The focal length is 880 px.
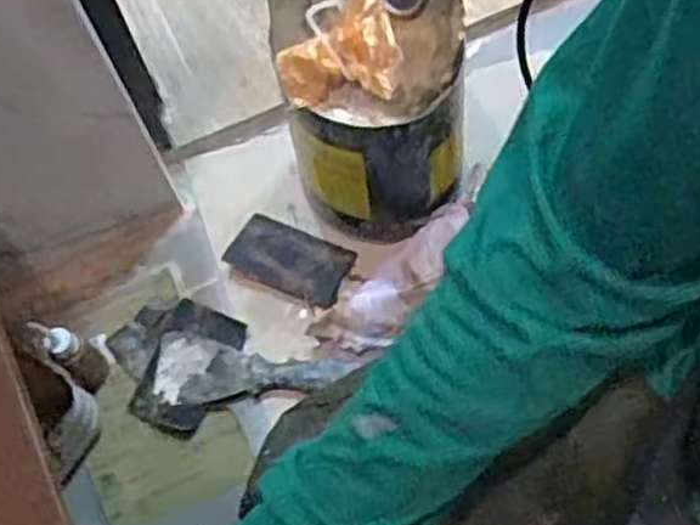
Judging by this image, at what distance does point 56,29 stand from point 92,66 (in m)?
0.042

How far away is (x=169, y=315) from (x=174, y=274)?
0.054 metres

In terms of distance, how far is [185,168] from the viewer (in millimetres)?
936

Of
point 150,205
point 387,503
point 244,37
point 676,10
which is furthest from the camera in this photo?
point 244,37

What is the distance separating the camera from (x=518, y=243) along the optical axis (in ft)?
1.353

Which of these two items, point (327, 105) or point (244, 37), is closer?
point (327, 105)

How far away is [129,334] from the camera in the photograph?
85.9cm

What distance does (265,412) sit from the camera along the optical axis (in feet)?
2.674

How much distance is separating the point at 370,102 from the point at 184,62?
1.107 feet

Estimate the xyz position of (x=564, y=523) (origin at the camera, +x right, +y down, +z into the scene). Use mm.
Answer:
(131, 160, 517)

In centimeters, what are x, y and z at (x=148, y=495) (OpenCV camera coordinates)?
(-18.3, 21.3, 79.4)

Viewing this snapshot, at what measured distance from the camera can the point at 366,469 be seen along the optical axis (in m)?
0.450

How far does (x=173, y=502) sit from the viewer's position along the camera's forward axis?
0.795 metres

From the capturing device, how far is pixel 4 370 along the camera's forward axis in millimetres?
692

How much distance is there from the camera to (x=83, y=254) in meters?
0.887

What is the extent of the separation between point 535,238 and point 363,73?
31.8 centimetres

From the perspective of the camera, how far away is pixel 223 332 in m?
0.855

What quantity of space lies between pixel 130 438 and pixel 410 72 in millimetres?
415

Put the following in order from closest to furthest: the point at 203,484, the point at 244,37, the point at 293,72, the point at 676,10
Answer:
1. the point at 676,10
2. the point at 293,72
3. the point at 203,484
4. the point at 244,37

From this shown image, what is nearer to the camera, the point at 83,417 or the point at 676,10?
the point at 676,10

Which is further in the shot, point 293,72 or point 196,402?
point 196,402

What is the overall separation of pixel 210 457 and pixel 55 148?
0.301m

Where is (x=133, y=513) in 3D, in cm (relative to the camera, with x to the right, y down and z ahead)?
(-19.6, 22.7, 78.7)
